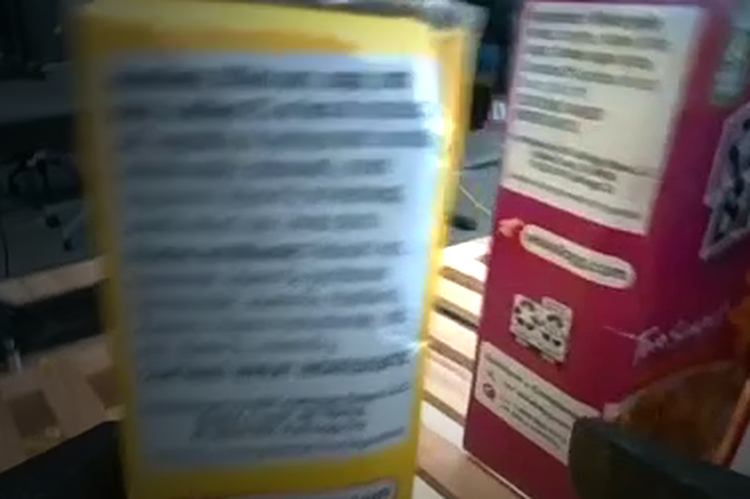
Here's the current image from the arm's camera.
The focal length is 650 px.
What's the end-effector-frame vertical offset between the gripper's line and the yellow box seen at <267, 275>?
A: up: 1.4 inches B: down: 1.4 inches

A: up: 1.4 inches

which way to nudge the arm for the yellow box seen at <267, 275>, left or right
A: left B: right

A: left

